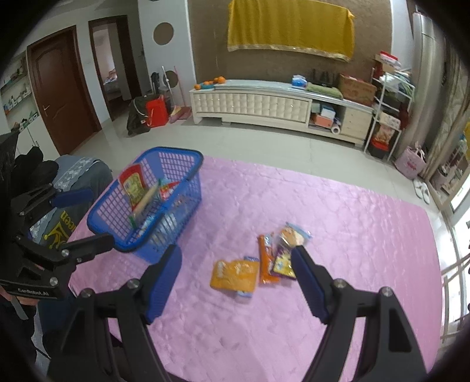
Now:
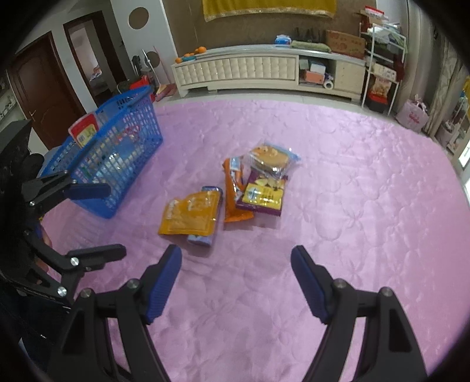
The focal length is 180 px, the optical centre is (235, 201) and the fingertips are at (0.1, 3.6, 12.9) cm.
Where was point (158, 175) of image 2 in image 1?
[202, 235]
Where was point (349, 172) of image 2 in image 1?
[343, 248]
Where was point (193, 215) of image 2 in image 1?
[240, 277]
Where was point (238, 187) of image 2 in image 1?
[270, 259]
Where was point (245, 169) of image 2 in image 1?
[274, 245]
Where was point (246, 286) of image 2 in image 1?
[273, 323]
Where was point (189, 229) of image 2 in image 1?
[237, 286]
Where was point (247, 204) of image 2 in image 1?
[276, 273]
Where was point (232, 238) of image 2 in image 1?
[264, 292]
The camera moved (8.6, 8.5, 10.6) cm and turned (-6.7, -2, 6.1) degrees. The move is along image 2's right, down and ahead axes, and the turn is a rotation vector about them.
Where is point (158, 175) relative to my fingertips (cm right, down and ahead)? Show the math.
Match in image 1: (202, 235)
Lens distortion: too large to triangulate
Depth by eye ~ 30.1 cm
Right of the camera ~ -14.0 cm
Down from the camera ~ -4.6 cm
From the fingertips = (right, down, depth) - fingertips = (-14.0, -4.6, 30.1) - (0.1, 3.6, 12.9) = (-14.1, -8.2, 17.2) cm
Between the fingers? no
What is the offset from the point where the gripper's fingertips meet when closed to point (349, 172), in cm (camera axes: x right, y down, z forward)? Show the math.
Match in image 1: (343, 248)
Lens distortion: too large to triangulate
Depth by eye ~ 24.5 cm
Right of the camera ~ 18.2 cm
Down from the camera ~ -4.5 cm
From the fingertips = (right, down, depth) - fingertips = (18.2, -4.5, 24.5) - (0.1, 3.6, 12.9) = (18.1, -8.1, 11.6) cm
Between the fingers? no
